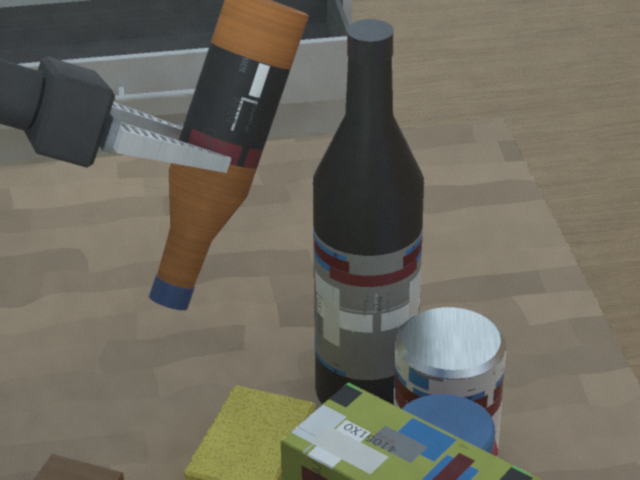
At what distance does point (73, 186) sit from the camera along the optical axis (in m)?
1.412

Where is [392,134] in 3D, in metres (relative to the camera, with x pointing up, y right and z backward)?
(0.069, 0.048, -1.045)

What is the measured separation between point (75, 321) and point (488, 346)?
14.40 inches

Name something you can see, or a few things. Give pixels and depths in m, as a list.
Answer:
- bottle (365, 228): 1.058 m

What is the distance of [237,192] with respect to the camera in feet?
3.704

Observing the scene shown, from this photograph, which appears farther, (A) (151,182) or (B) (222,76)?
(A) (151,182)

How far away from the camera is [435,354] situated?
1048mm

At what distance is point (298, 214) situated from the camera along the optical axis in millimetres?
1374

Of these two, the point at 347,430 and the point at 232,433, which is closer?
the point at 347,430

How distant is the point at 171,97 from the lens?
2473 mm

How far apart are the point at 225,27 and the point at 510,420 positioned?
35.1 cm

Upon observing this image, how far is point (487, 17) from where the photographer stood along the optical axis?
11.927 feet

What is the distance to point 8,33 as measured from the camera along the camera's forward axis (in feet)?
8.829

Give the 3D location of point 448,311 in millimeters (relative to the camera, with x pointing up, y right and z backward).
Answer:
(-49, 88, -1085)

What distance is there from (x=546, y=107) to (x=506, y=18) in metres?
0.398

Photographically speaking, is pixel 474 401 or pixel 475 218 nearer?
pixel 474 401

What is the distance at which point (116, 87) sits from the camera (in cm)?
248.7

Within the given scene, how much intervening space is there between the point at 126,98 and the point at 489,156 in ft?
3.676
